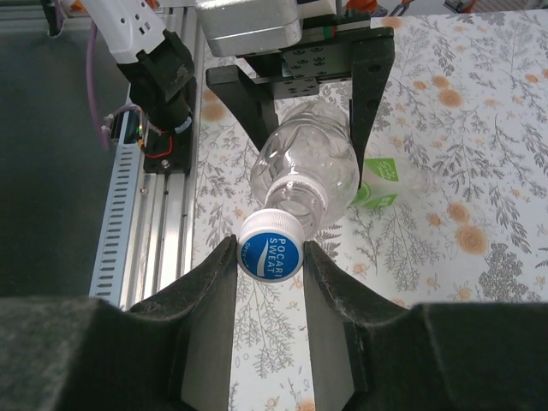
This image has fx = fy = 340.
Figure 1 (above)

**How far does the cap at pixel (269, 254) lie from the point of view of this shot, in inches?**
Looks like 4.8 inches.

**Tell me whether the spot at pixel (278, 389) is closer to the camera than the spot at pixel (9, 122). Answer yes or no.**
yes

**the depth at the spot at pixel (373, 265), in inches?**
Estimated at 17.4 inches.

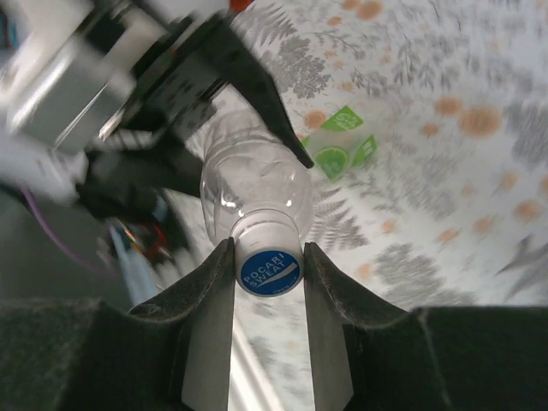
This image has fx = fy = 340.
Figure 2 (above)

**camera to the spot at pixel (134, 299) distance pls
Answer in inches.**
20.0 inches, roughly.

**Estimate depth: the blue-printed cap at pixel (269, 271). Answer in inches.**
It's 4.1 inches away.

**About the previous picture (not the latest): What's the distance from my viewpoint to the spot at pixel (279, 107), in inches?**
Its depth is about 22.4 inches.

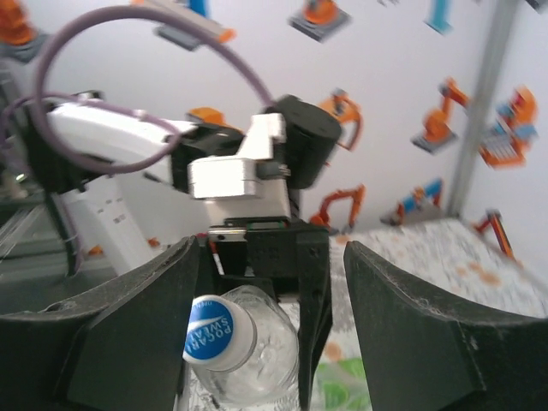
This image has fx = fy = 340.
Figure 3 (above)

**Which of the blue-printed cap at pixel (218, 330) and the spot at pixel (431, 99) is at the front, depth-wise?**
The blue-printed cap at pixel (218, 330) is nearer.

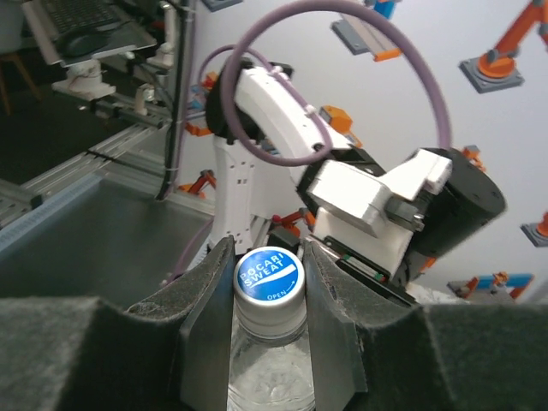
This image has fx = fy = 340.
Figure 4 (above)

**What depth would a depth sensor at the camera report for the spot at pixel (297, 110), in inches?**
The spot at pixel (297, 110) sits about 15.0 inches away.

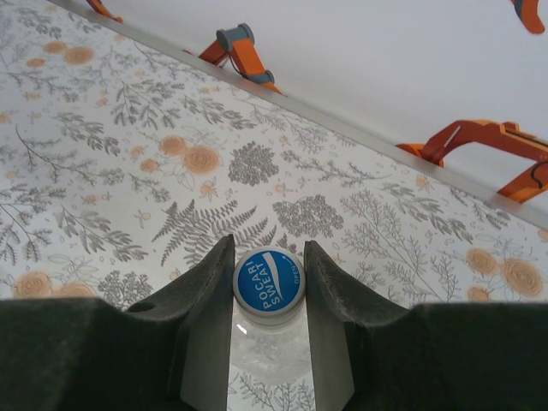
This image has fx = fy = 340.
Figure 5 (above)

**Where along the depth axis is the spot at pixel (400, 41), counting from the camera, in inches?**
It's roughly 13.7 inches from the lens.

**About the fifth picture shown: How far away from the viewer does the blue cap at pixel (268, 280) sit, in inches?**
5.0 inches from the camera.

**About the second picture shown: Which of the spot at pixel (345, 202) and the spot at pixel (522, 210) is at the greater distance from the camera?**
The spot at pixel (345, 202) is further.

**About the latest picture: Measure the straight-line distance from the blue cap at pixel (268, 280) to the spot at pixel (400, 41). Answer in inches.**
The distance is about 12.9 inches.

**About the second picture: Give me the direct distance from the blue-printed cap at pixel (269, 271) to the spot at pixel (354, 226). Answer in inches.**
About 12.5 inches.

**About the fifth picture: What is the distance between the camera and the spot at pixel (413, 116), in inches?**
I'd estimate 15.9 inches.

